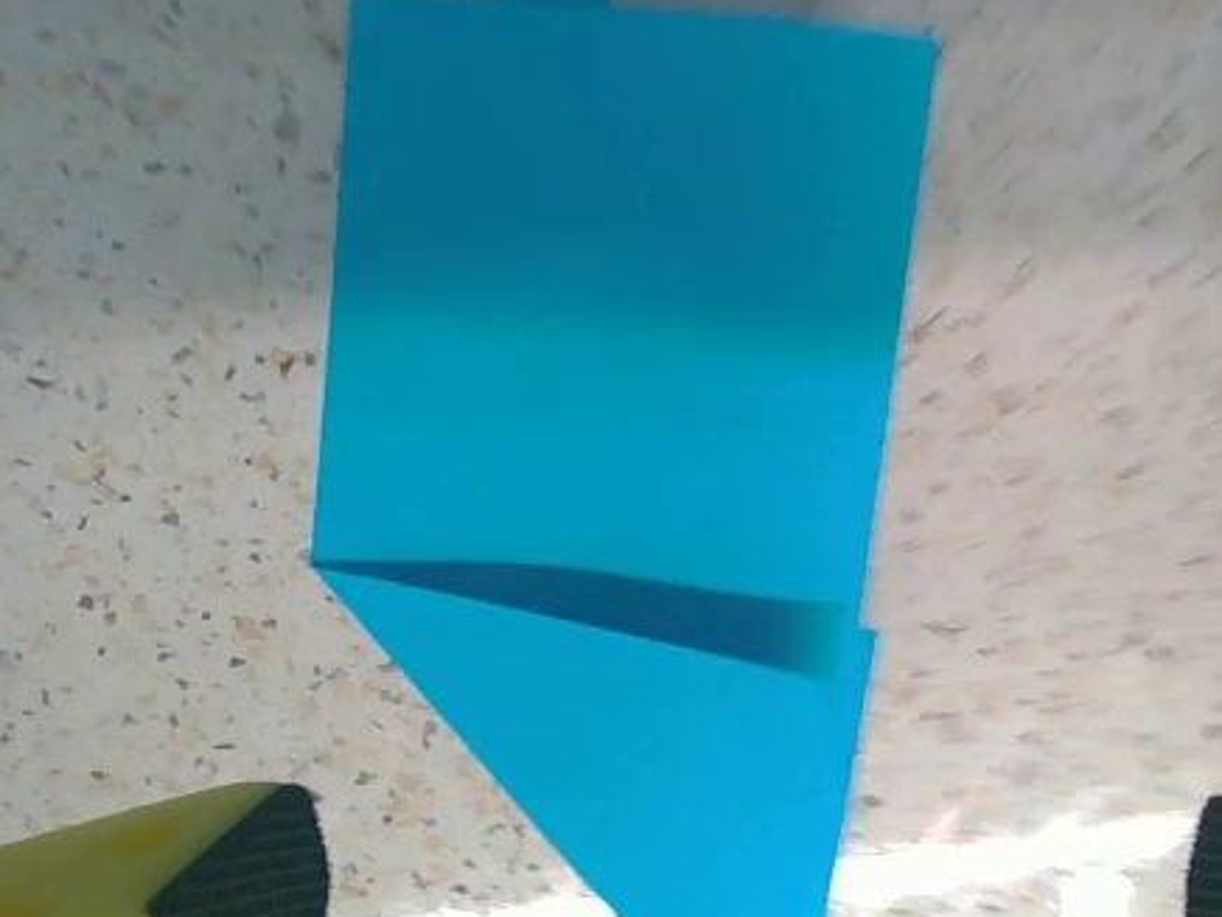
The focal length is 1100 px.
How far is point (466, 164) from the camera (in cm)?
18.2
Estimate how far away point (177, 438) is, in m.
0.183
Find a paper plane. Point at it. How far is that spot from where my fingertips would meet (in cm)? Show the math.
Where the fingertips would meet: pixel (754, 839), depth ≈ 9.3 cm
Paper plane: pixel (615, 500), depth ≈ 18.6 cm
Ahead = object depth - fingertip depth = 18.6 - 9.3 = 9.3 cm
Right of the fingertips ≈ -2.2 cm
Down from the fingertips ≈ -2.4 cm
Distance = sqrt(ahead^2 + right^2 + down^2) = sqrt(9.3^2 + (-2.2)^2 + (-2.4)^2) = 9.9 cm
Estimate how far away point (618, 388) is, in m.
0.184
